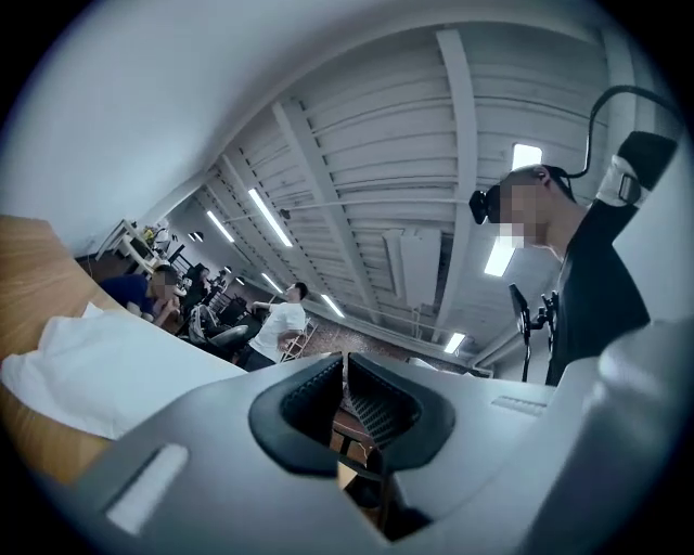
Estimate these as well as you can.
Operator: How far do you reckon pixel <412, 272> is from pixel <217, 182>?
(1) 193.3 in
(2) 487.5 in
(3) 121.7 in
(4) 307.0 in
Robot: (1)
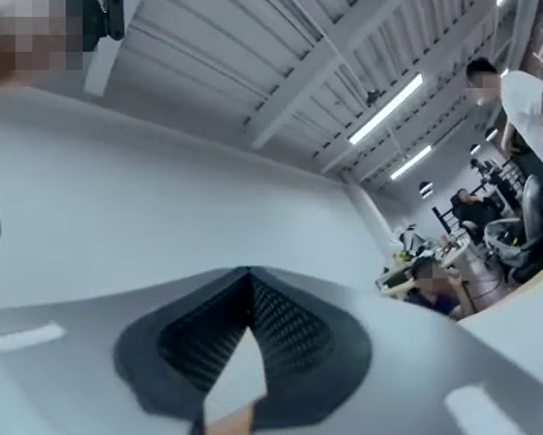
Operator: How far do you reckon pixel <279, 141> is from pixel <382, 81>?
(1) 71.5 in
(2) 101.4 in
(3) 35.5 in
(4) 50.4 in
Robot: (1)
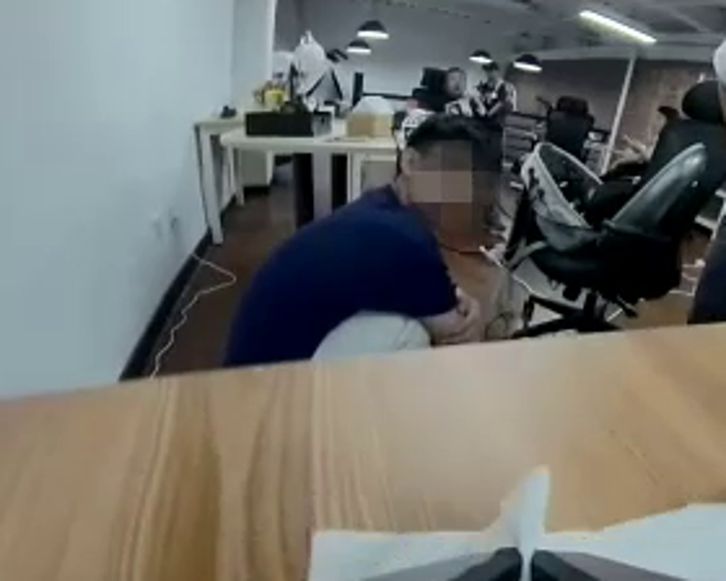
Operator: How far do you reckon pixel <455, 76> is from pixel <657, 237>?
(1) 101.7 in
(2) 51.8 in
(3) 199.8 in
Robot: (1)
